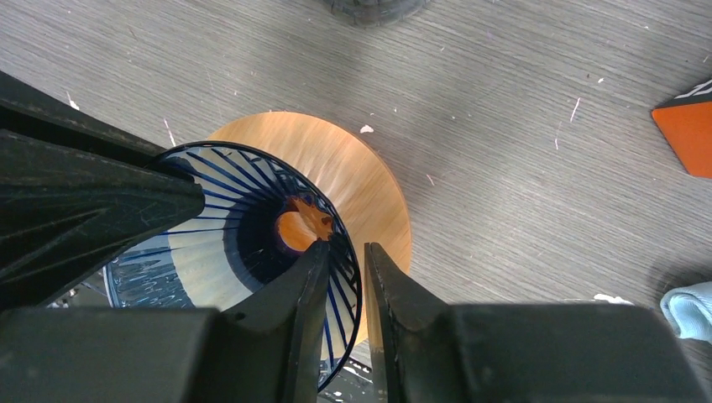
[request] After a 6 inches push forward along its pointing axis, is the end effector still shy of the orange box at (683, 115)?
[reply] No.
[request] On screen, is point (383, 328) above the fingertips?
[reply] No.
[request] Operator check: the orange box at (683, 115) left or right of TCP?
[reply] Right.
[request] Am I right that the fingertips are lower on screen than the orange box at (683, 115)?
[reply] Yes.
